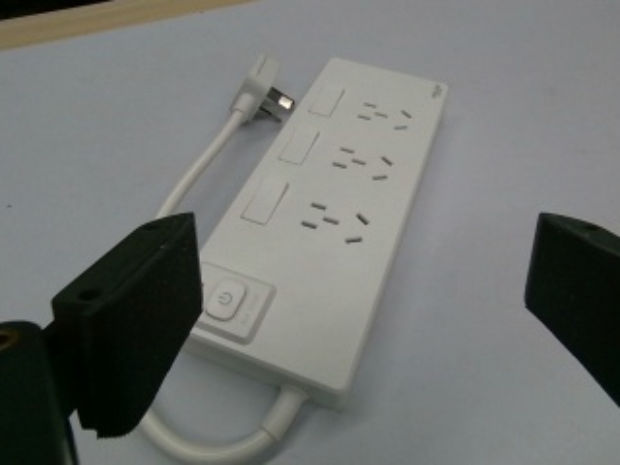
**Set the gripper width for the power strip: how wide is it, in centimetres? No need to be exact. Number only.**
8

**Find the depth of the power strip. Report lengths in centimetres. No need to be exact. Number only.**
20

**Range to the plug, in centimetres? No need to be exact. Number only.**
26

